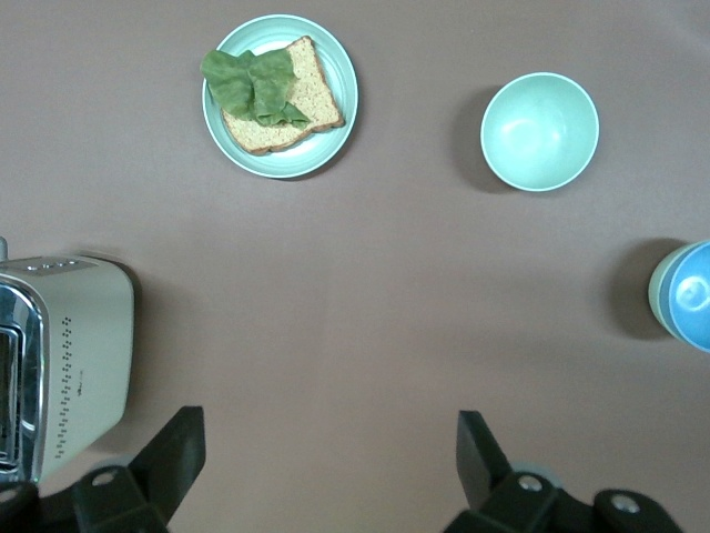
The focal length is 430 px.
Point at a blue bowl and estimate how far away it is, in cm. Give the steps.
Position in the image: (540, 121)
Edge pixels: (499, 91), (580, 172)
Size in the image = √((580 − 499)² + (172 − 91)²) = 115 px
True size ≈ 13.4 cm
Distance = focal length × true size ÷ size in the image = 430 × 13.4 ÷ 115 = 50.1 cm
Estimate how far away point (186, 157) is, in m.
0.581
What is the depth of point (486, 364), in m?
0.589
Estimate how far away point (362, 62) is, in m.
0.551
